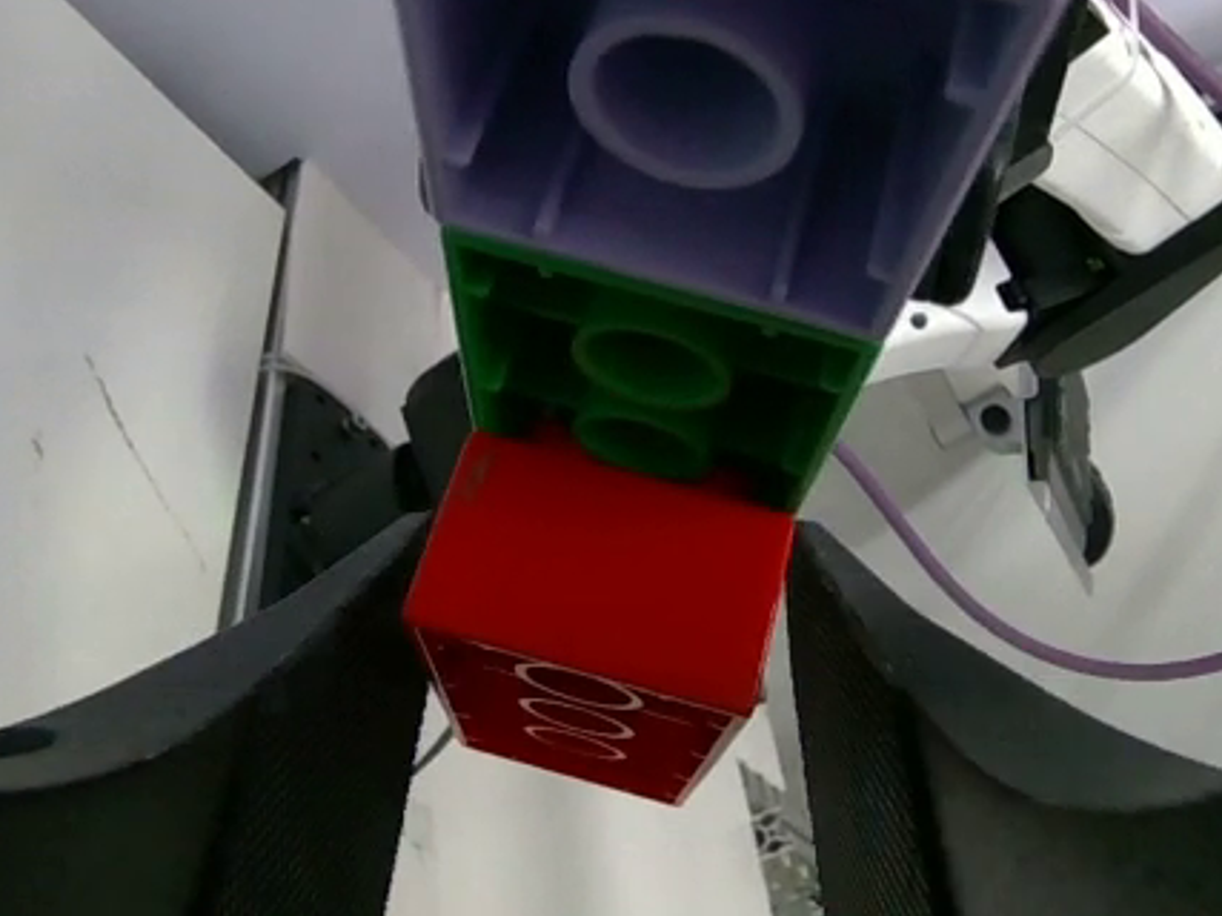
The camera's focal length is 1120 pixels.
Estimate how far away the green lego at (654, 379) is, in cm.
9.7
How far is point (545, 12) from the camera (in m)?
0.08
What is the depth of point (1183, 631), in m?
1.35
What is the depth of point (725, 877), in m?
0.76
